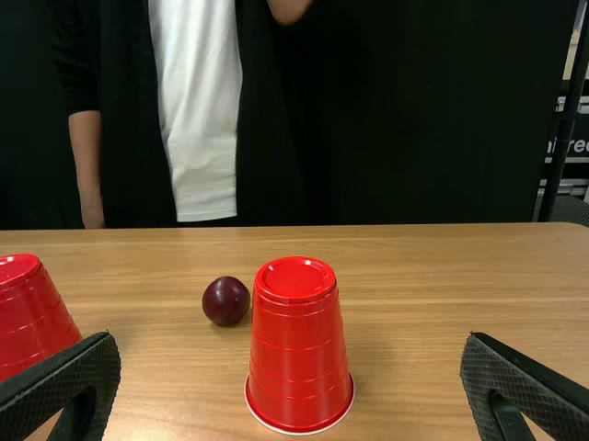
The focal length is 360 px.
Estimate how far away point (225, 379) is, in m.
0.322
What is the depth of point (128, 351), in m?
0.361
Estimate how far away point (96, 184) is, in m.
0.739
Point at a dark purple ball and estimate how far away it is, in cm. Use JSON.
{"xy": [225, 298], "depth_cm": 37.5}
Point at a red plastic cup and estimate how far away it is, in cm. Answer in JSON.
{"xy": [299, 385], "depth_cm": 26.3}
